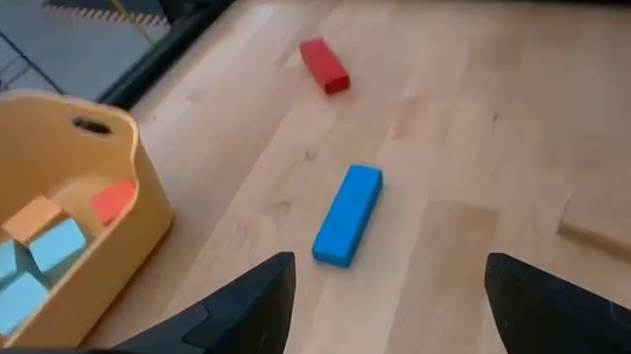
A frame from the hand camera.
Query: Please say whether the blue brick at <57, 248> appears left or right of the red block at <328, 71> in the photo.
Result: left
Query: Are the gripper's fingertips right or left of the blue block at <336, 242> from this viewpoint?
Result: right
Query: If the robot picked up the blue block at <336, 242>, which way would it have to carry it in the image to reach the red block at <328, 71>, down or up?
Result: up
